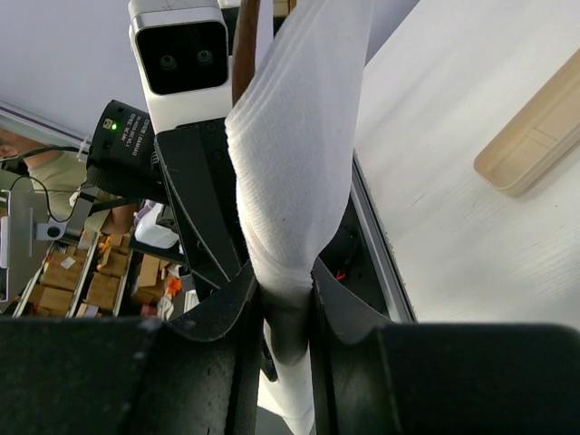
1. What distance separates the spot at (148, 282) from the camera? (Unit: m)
roughly 3.165m
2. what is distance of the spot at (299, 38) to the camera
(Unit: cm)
roughly 9.1cm
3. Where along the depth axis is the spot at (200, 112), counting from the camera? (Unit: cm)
roughly 19.0cm
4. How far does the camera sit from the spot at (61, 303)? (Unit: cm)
roughly 302.2cm
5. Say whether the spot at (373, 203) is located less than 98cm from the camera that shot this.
yes
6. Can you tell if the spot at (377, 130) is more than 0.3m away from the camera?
yes
